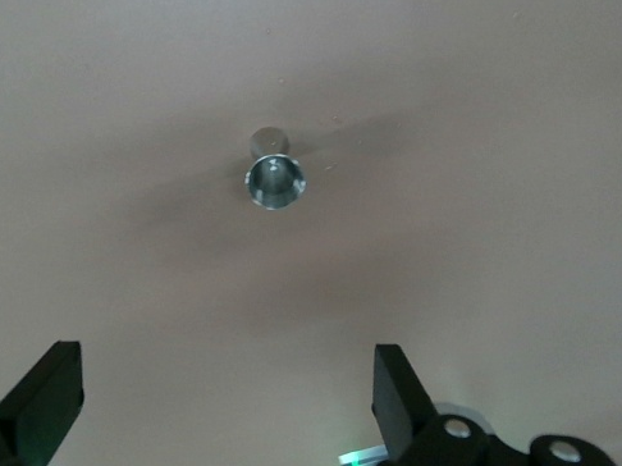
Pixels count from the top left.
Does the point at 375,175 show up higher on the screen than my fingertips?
Yes.
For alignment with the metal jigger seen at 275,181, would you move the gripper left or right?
Right.
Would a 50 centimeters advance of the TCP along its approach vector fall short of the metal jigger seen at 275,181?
No.
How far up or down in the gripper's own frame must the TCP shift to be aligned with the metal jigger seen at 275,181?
2.4 centimeters up.
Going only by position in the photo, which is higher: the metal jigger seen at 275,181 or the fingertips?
The metal jigger seen at 275,181.
